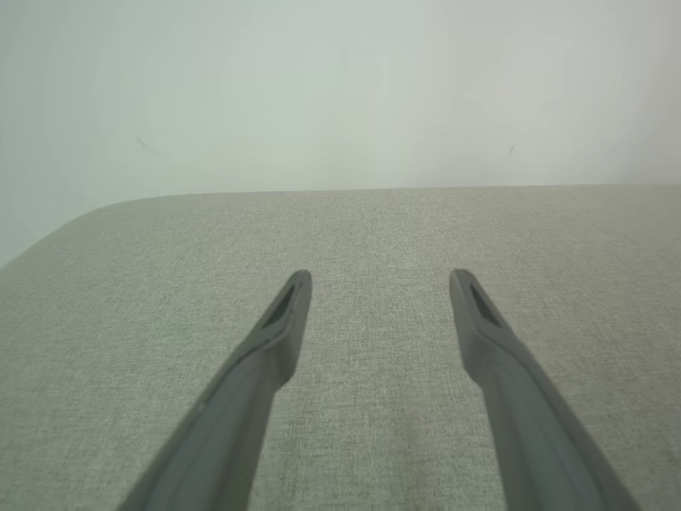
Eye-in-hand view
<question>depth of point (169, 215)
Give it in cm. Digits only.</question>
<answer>39.9</answer>
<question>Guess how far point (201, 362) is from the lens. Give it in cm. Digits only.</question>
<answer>20.9</answer>
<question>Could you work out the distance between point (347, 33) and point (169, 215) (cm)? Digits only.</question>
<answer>35.0</answer>
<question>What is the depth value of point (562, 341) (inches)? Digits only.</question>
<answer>7.6</answer>
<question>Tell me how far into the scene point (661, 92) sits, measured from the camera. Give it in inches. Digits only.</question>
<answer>19.9</answer>
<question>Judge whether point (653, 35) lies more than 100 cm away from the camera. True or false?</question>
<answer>false</answer>
